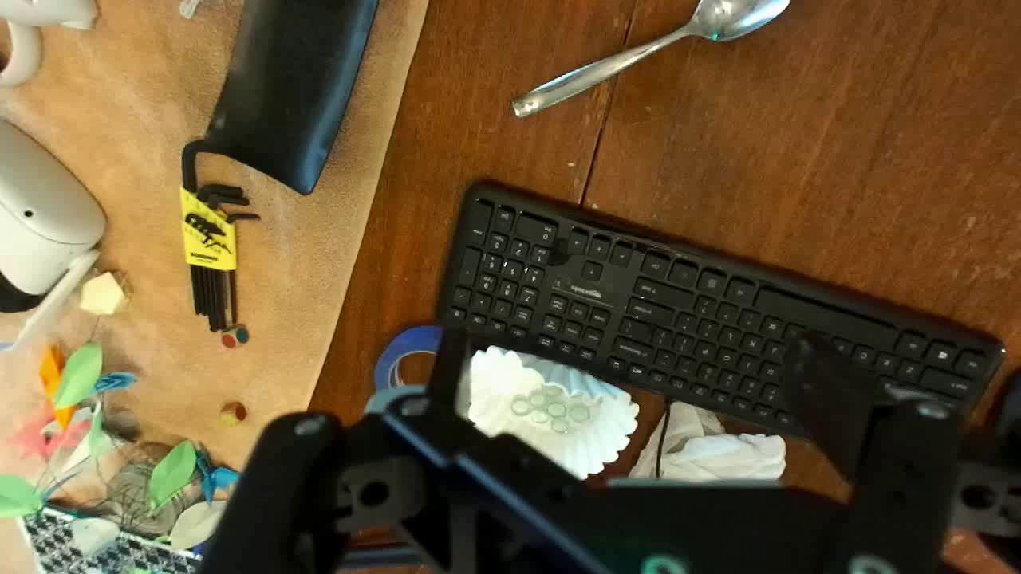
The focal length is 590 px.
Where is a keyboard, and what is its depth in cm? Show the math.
Pixel: (675, 317)
Endpoints: (695, 404), (739, 259)
Size in pixels = sqrt((739 - 695)^2 + (404 - 259)^2) = 152 px
Real size ≈ 13.5 cm
Distance = focal length * real size / size in pixels = 590 * 13.5 / 152 = 52.4 cm
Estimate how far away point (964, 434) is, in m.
0.111
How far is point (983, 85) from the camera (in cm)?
40.4
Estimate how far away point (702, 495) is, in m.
0.094
